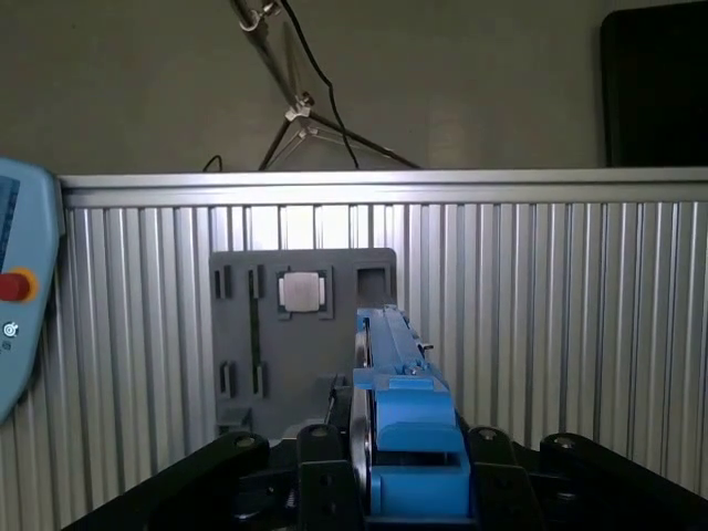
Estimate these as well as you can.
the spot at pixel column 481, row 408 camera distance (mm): 495
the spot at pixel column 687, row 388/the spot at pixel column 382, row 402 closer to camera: spot at pixel column 382, row 402
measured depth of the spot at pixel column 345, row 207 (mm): 482
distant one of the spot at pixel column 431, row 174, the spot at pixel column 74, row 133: spot at pixel column 74, row 133
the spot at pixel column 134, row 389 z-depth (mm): 502
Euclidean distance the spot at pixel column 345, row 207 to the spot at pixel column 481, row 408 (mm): 277
